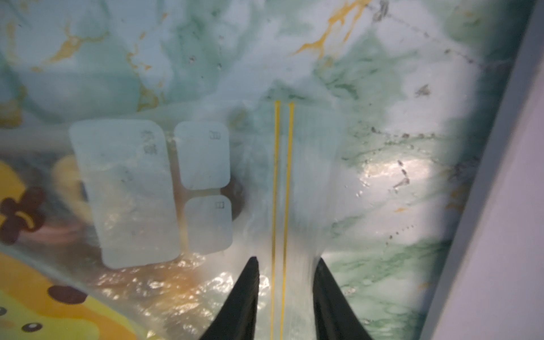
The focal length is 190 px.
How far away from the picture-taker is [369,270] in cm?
10.4

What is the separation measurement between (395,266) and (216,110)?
0.115 meters

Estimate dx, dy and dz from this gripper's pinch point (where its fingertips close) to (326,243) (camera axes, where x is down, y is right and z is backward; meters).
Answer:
(-0.010, 0.024, -0.004)

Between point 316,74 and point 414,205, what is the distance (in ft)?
0.225

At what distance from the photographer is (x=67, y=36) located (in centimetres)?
7.6

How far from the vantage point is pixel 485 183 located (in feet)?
0.237

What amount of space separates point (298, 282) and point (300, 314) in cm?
3.1

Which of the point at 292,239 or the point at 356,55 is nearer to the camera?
the point at 356,55

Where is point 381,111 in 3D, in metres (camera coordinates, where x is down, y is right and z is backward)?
(-0.017, 0.038, -0.072)

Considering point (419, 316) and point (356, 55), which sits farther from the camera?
point (419, 316)

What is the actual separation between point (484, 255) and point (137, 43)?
17.5 cm

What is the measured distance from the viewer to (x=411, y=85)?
67mm

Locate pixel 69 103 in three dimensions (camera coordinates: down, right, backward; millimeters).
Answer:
(-24, -97, -87)

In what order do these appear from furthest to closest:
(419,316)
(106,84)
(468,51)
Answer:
(419,316) > (106,84) > (468,51)

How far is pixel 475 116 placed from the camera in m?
0.068

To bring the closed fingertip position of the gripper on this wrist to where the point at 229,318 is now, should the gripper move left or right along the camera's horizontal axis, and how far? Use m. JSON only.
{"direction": "left", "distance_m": 0.017}

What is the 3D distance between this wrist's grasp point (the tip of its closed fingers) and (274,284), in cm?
2.6

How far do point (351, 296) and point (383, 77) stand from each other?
114 millimetres

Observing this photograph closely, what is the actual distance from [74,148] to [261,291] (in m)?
0.114

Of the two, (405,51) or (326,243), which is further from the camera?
(326,243)

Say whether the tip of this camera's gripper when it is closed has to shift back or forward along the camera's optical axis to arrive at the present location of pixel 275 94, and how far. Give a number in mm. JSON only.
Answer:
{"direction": "back", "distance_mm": 21}

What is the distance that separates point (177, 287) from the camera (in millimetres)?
95

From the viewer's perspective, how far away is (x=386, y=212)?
0.291 feet

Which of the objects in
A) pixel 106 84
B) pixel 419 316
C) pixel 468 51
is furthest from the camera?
pixel 419 316

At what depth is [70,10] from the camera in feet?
0.237

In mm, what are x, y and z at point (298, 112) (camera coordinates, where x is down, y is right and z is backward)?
(-17, 7, -74)

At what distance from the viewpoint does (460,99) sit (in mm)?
67
